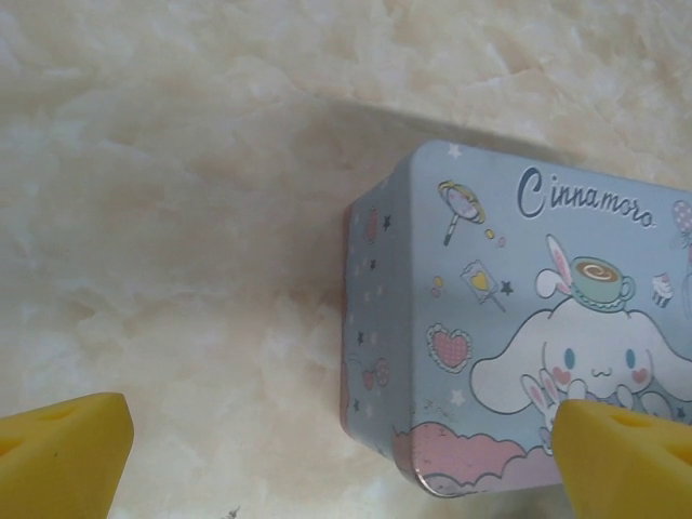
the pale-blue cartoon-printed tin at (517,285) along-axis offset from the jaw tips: 3.0 in
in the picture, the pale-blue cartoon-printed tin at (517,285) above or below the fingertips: above
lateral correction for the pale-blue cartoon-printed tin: right
